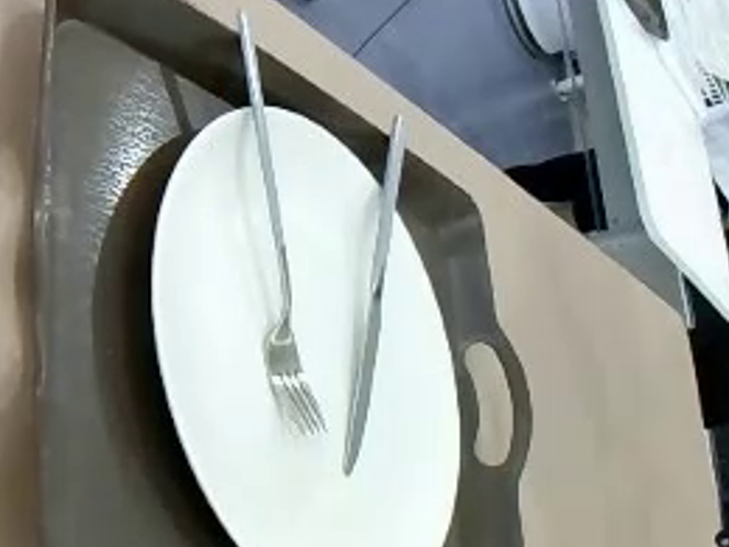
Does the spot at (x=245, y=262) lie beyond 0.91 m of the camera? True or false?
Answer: False.
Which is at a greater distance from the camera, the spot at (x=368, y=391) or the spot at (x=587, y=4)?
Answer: The spot at (x=587, y=4).
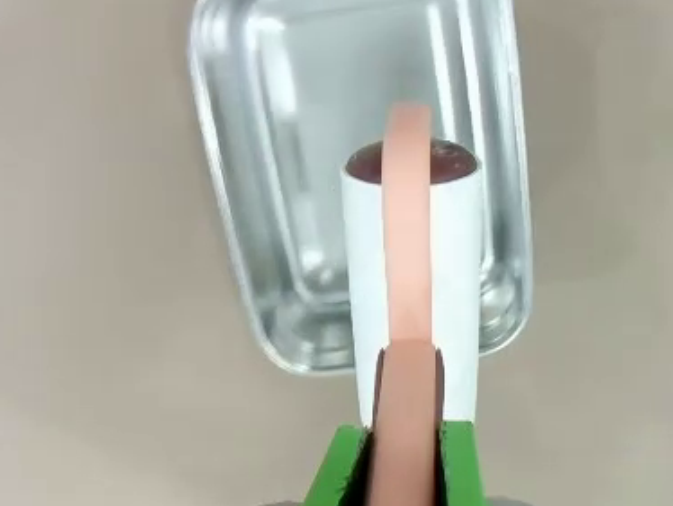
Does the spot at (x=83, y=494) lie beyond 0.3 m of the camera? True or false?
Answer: True.
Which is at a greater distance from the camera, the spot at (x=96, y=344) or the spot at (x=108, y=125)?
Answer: The spot at (x=96, y=344).
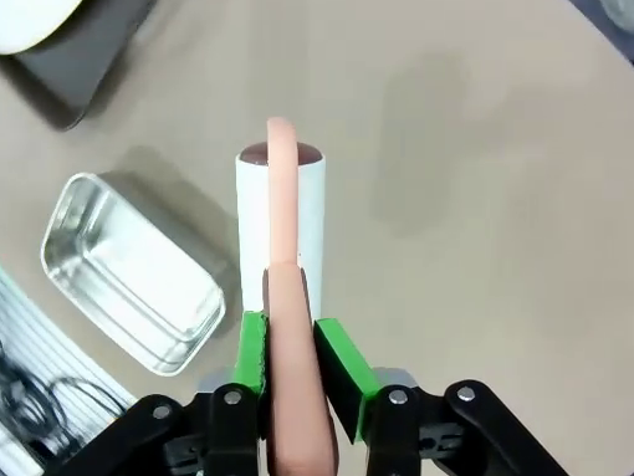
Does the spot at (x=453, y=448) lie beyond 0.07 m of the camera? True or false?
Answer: True.
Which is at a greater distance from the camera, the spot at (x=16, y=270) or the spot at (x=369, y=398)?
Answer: The spot at (x=16, y=270).
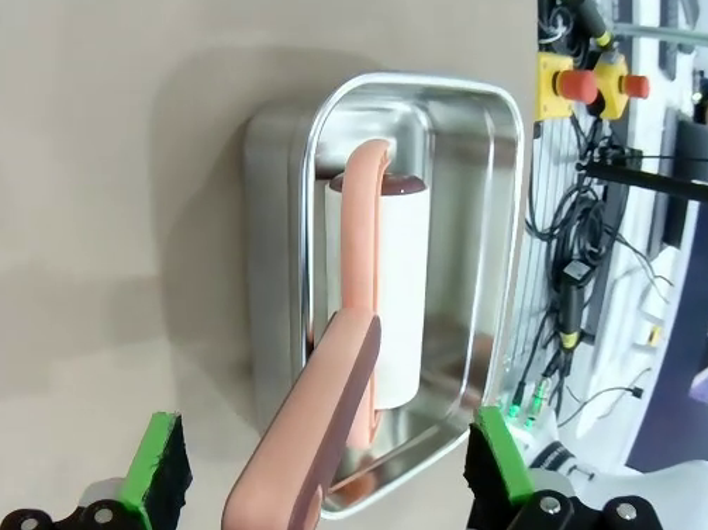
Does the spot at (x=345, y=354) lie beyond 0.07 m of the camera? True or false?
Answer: True.
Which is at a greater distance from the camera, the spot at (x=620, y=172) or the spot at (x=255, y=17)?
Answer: The spot at (x=620, y=172).
